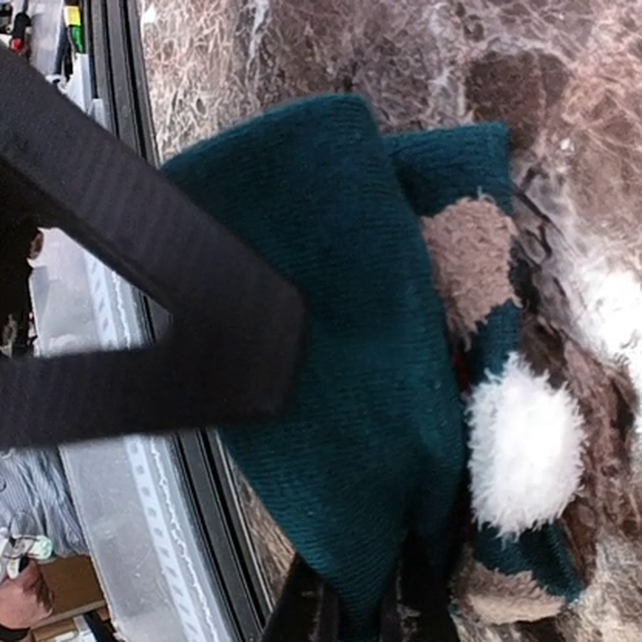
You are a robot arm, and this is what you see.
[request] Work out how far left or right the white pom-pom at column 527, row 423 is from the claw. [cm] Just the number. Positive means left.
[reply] -2.1
